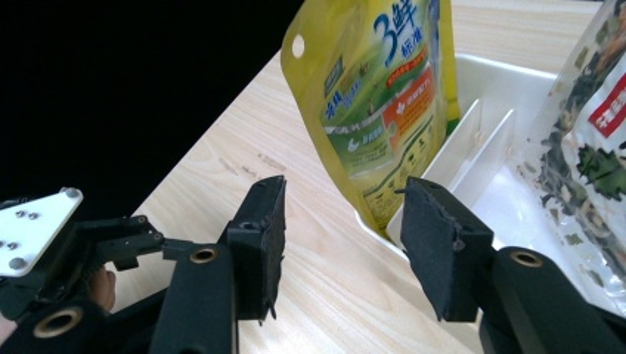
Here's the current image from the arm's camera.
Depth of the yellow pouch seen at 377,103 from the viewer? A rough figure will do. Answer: The z-distance from the camera to the yellow pouch seen at 377,103 is 17 cm.
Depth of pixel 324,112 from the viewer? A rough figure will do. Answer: The z-distance from the camera to pixel 324,112 is 14 cm.
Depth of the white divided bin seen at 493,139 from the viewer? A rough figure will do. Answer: The z-distance from the camera to the white divided bin seen at 493,139 is 23 cm.
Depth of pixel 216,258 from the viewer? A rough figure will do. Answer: The z-distance from the camera to pixel 216,258 is 7 cm.
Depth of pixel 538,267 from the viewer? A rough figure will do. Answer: The z-distance from the camera to pixel 538,267 is 6 cm.
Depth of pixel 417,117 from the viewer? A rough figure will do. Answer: The z-distance from the camera to pixel 417,117 is 20 cm.
